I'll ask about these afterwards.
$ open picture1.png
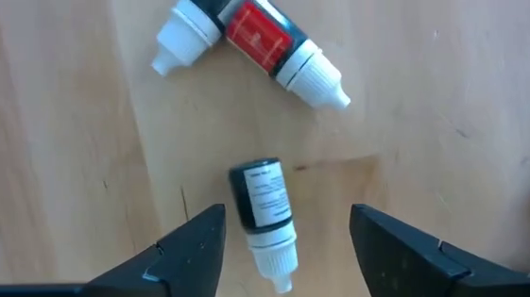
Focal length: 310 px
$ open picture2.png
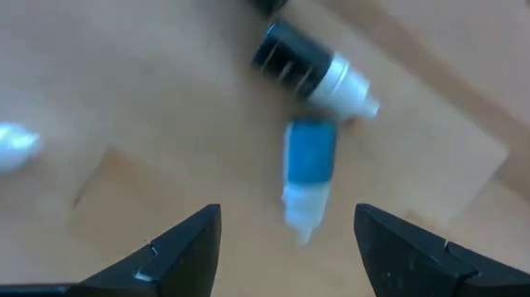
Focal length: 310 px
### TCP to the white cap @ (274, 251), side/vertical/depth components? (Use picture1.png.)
0.8 cm left, 0.6 cm down, 1.0 cm back.

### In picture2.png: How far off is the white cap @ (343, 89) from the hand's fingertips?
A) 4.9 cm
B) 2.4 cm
A

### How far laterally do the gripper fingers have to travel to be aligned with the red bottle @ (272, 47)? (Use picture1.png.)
0.9 cm left.

